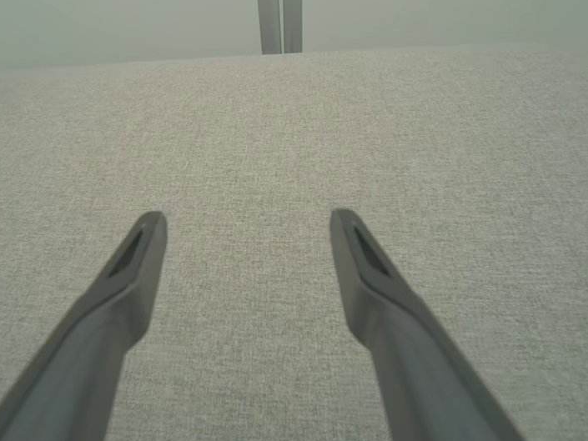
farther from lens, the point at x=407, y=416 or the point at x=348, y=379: The point at x=348, y=379.
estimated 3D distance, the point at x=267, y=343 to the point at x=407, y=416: 139 mm.
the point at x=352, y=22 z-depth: 707 mm.
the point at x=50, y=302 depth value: 215 mm.
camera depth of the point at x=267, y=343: 205 mm.
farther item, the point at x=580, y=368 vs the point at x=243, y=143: The point at x=243, y=143.
